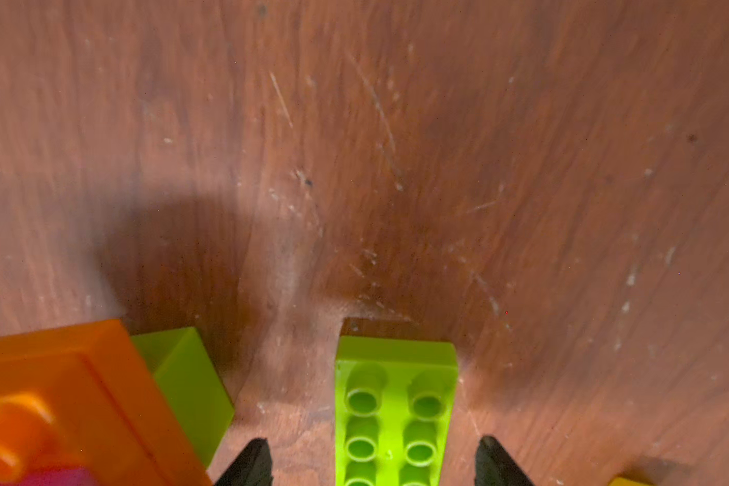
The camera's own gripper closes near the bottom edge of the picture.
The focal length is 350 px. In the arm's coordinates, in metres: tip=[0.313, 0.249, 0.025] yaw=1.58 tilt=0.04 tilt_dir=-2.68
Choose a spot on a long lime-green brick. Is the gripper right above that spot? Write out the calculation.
Long lime-green brick: at (392, 436)
Spot straight below the gripper: (379, 456)
Offset right in the picture ≈ 0.004 m
Offset up in the picture ≈ 0.005 m
Picture right, in the arm's axes = (cos(yaw), sin(yaw)) = (cos(1.58), sin(1.58)) = (-0.009, 1.000)
Picture up, in the arm's axes = (-sin(yaw), cos(yaw)) = (-1.000, -0.009)
Move = offset right × picture right + offset up × picture up = 0.004 × (-0.009, 1.000) + 0.005 × (-1.000, -0.009) = (-0.005, 0.004) m
Target = tip + move = (0.313, 0.249) + (-0.005, 0.004) = (0.308, 0.253) m
Length of the move = √((-0.005)² + 0.004²) = 0.006 m
Lined up (within 0.02 m)? 0.006 < 0.02, so yes
